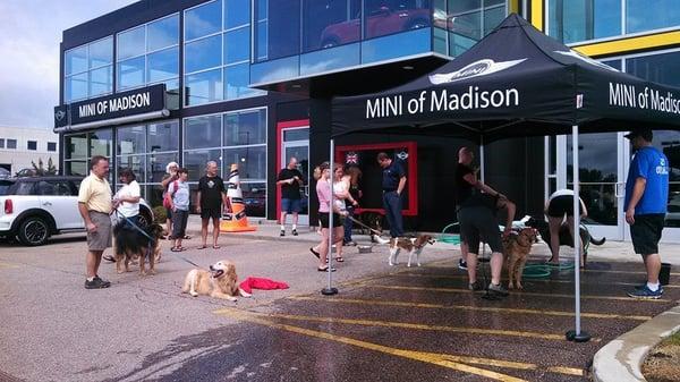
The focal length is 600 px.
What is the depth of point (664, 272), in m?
7.285
